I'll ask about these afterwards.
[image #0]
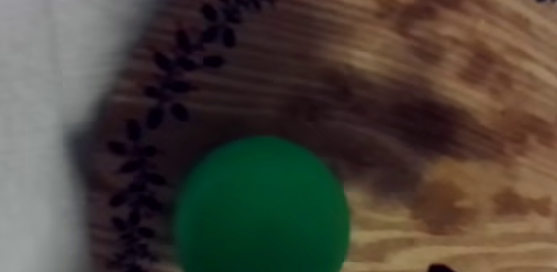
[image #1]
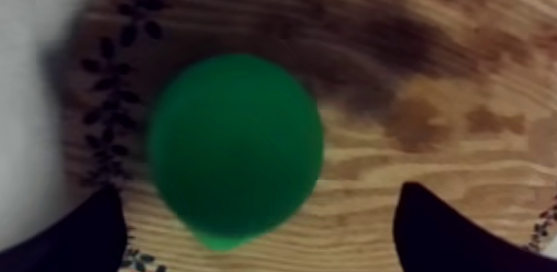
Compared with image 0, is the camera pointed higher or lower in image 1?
lower
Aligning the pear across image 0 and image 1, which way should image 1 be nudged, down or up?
down
